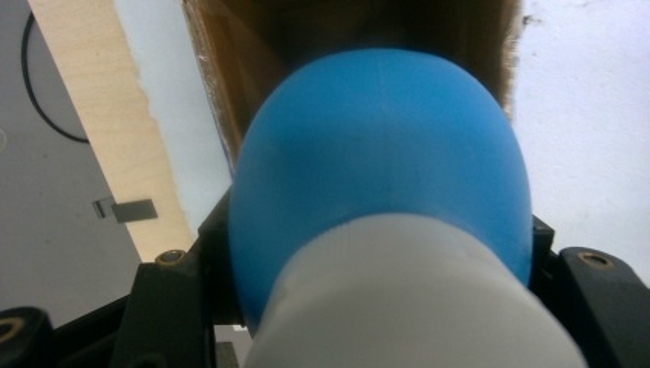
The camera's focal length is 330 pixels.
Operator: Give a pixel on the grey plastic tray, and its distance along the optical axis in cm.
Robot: I can't spot any grey plastic tray.
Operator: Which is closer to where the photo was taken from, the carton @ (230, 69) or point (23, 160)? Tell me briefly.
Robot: The carton @ (230, 69) is the nearer one.
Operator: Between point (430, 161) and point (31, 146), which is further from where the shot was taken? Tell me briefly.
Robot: Point (31, 146) sits farther back.
